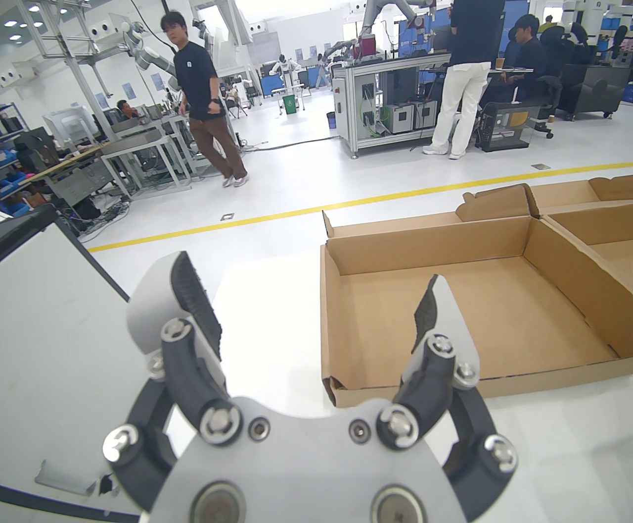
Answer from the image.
Camera-to-equipment cabinet at pixel column 390, row 101 range? I need it in m.
2.82 m
So how far away from us is pixel column 509, row 146 in this picture? I need it in m.
2.45 m
What distance separates pixel column 419, row 93 from the camera? I need it in m.
3.03 m
